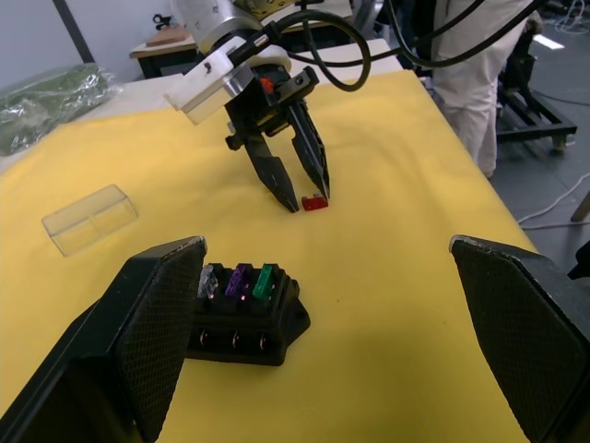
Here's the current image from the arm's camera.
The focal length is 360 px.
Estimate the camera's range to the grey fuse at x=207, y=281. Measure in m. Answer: 0.191
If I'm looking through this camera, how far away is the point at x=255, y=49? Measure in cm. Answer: 21.6
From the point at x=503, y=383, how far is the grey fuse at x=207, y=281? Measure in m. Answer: 0.146
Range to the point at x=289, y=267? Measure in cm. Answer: 23.2
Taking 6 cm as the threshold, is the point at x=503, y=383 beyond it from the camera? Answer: Yep
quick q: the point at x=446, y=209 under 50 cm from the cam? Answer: Yep
